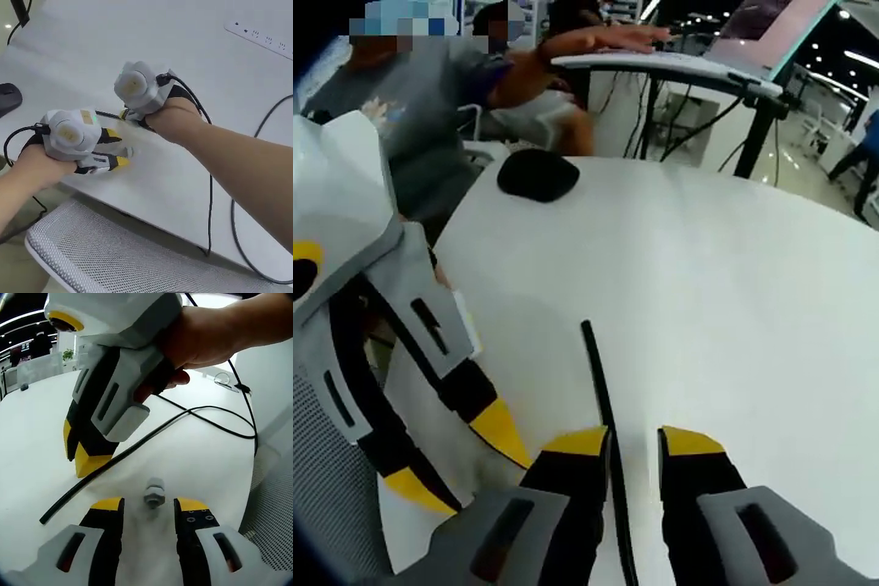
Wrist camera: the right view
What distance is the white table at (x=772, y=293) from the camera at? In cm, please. The depth is 19.4 cm.
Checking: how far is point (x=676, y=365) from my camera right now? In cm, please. 16.4 cm, roughly.
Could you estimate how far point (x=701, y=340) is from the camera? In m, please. Looks like 0.174 m.
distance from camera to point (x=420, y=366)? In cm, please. About 10.2 cm from the camera.
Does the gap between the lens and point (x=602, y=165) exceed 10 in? Yes.
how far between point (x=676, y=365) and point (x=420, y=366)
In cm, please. ~15.6 cm
